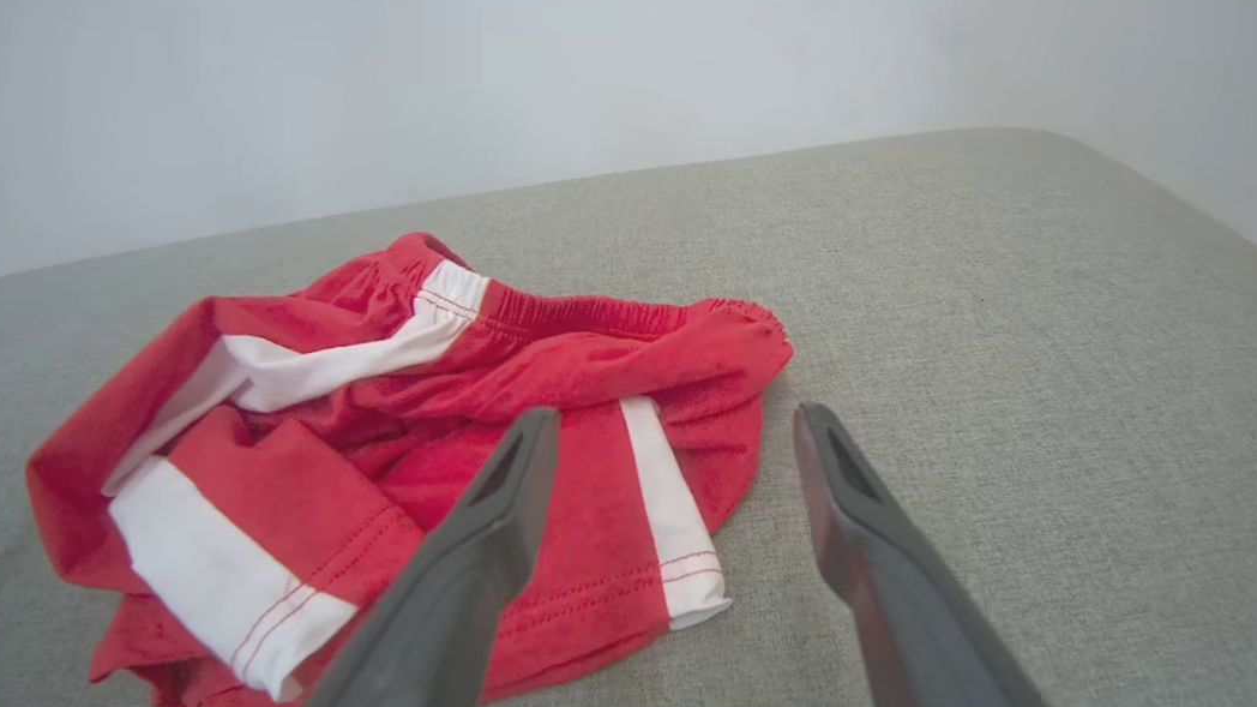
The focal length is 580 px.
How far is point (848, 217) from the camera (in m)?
0.34
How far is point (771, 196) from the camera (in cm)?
37.6
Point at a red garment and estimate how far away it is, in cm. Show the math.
Location: (256, 468)
Endpoints: (84, 585), (784, 363)
Span in pixels = √((784 - 84)² + (585 - 363)²) = 734 px
Actual span ≈ 24.2 cm
Distance = focal length · actual span / span in pixels = 580 · 24.2 / 734 = 19.1 cm
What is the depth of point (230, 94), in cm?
54.7
